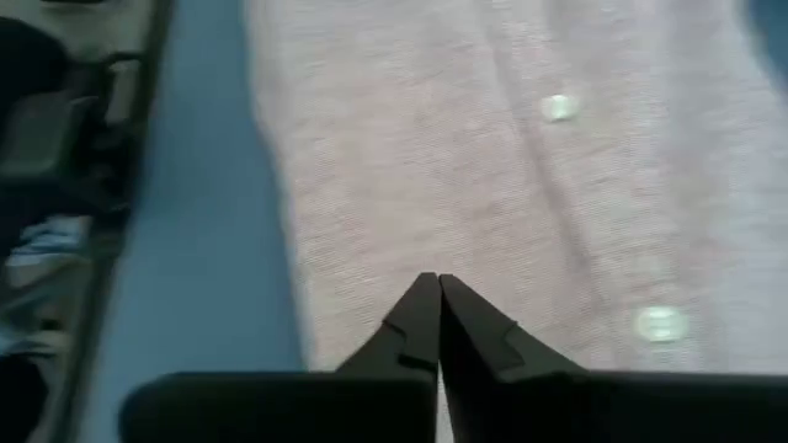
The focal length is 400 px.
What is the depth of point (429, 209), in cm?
22.6
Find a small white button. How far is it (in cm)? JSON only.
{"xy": [660, 325], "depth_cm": 20.2}
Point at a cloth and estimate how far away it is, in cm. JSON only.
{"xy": [603, 214], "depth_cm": 22.6}
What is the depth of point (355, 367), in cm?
6.0
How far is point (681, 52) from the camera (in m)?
0.270
